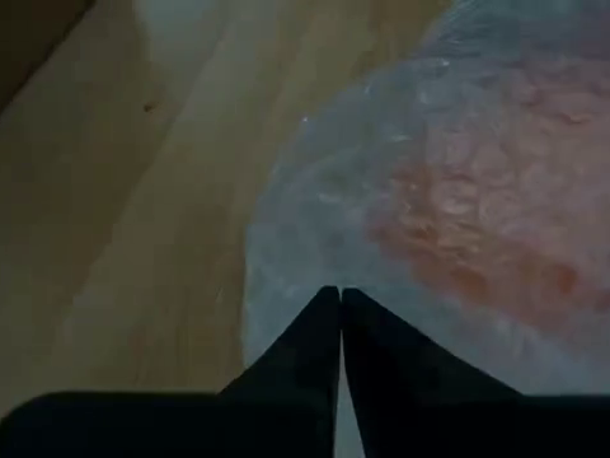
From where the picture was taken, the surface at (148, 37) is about 23.5 cm away.
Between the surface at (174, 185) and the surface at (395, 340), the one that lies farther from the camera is the surface at (174, 185).
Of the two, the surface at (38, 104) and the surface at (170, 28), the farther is the surface at (170, 28).
